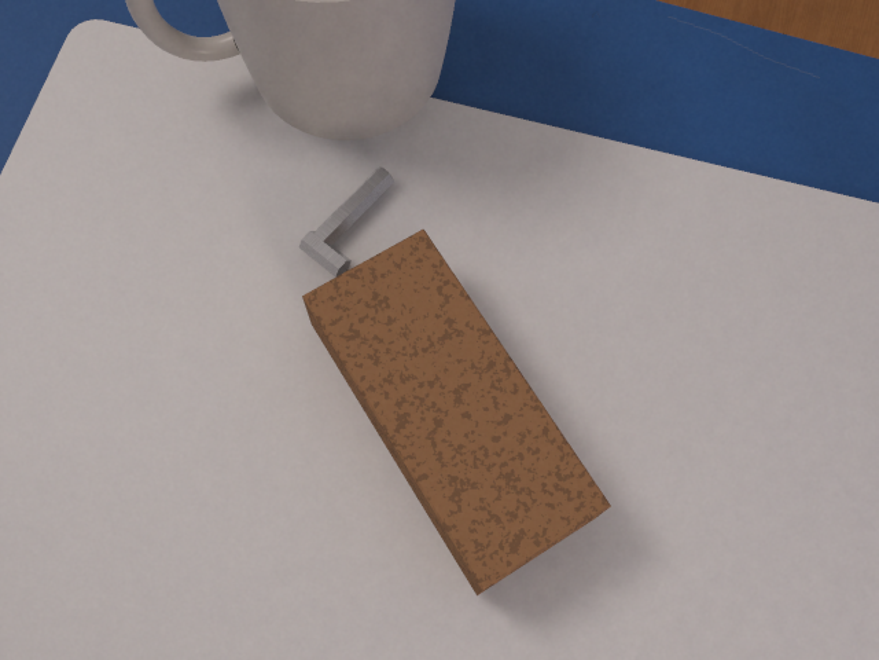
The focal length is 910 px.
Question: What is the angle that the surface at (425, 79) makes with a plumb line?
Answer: Roughly 6 degrees.

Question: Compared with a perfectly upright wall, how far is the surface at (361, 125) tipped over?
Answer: Roughly 7 degrees.

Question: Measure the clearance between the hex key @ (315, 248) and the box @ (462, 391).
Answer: Roughly 0.5 inches.

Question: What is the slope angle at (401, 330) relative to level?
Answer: Roughly 0 degrees.

